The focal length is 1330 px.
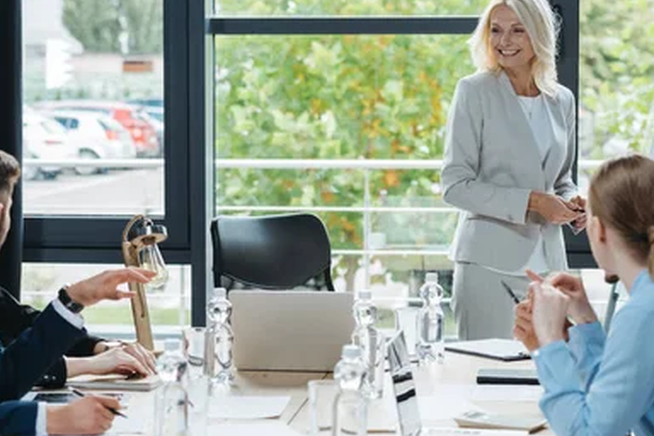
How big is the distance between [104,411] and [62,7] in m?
3.05

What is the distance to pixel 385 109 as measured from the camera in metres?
4.90

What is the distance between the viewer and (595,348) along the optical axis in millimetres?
2526

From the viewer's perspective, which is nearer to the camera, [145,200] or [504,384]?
[504,384]

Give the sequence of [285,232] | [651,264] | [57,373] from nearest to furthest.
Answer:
[651,264] < [57,373] < [285,232]

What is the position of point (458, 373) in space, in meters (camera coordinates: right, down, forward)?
(0.29, 0.34, 2.94)

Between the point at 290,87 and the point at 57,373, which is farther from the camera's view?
the point at 290,87

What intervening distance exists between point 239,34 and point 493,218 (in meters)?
1.42

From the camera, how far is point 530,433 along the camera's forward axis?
236 cm

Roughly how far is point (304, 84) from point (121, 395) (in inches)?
96.7

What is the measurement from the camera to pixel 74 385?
9.20 ft

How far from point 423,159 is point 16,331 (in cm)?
206

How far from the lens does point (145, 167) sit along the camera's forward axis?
196 inches

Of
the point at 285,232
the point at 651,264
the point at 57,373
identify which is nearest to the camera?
the point at 651,264

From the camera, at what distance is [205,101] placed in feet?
16.0

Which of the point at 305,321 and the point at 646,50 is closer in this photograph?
the point at 305,321

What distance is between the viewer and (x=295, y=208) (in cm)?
502

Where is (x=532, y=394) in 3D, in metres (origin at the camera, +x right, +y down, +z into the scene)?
(0.42, 0.36, 2.72)

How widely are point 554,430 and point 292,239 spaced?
7.63 feet

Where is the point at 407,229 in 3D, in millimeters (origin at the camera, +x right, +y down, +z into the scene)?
(303, 41, 4975)

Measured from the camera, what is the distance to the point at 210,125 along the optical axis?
4938mm

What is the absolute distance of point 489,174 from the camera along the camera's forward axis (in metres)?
4.03

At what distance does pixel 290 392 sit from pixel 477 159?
4.94 ft
